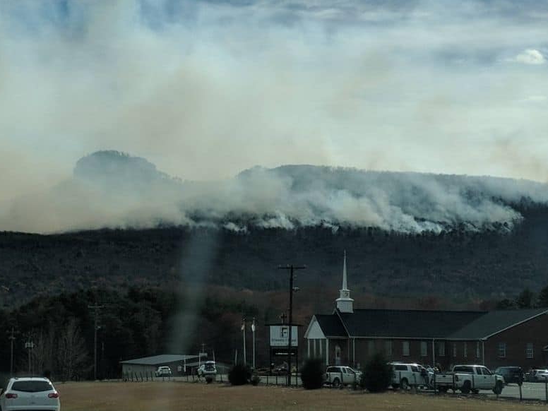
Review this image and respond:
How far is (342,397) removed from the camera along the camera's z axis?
182 feet

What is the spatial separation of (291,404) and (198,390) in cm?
2390

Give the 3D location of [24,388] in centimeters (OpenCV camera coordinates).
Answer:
(-839, 617, 3370)

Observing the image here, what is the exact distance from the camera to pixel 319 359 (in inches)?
2793

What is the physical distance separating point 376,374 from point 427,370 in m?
14.2

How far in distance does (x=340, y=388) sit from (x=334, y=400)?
17320 mm

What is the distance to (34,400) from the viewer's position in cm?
3318

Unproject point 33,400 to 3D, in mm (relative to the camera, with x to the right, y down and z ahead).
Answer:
(-7947, 6466, 33176)

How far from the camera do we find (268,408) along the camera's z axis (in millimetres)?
49233

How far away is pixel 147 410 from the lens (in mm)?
54037

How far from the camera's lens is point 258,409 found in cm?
4894

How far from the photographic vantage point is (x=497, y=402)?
1853 inches

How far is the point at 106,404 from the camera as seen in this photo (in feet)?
207

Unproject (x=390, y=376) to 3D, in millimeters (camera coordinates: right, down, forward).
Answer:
(6900, 10191, 61552)

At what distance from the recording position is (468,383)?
65204mm
